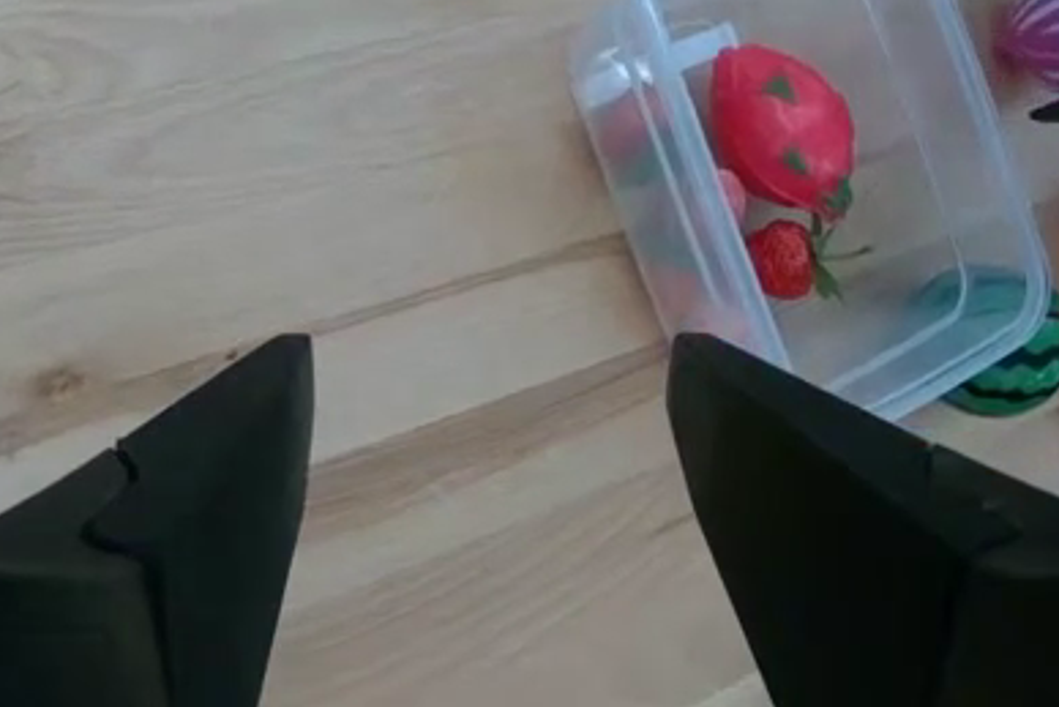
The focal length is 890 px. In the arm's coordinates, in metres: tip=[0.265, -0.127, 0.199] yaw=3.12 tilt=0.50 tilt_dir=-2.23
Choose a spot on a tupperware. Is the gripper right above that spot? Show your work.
Tupperware: at (918, 137)
Where the gripper would land: (264, 311)
Error right in the picture ≈ 0.234 m
Error up in the picture ≈ 0.063 m
Picture right, in the arm's axes = (cos(yaw), sin(yaw)) = (cos(3.12), sin(3.12)) = (-1.000, 0.022)
Picture up, in the arm's axes = (-sin(yaw), cos(yaw)) = (-0.022, -1.000)
Move = error right · picture right + error up · picture up = 0.234 · (-1.000, 0.022) + 0.063 · (-0.022, -1.000) = (-0.235, -0.058) m
New position = tip + move = (0.265, -0.127) + (-0.235, -0.058) = (0.030, -0.185) m
Distance to move = √((-0.235)² + (-0.058)²) = 0.242 m
Lined up (within 0.02 m)? 0.242 ≥ 0.02, so no
